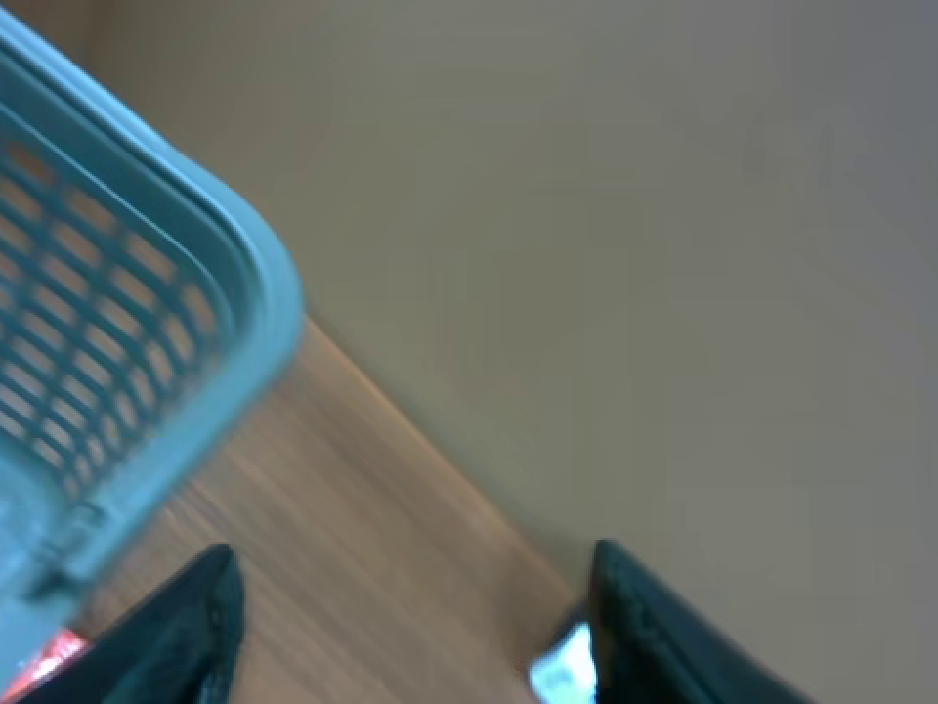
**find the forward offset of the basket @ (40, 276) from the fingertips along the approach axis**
24.5 cm

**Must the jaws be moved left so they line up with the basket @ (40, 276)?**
yes

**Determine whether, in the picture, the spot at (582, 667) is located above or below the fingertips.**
below

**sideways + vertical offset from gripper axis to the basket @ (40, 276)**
20.0 cm to the left, 3.8 cm down

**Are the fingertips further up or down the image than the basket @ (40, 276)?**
down

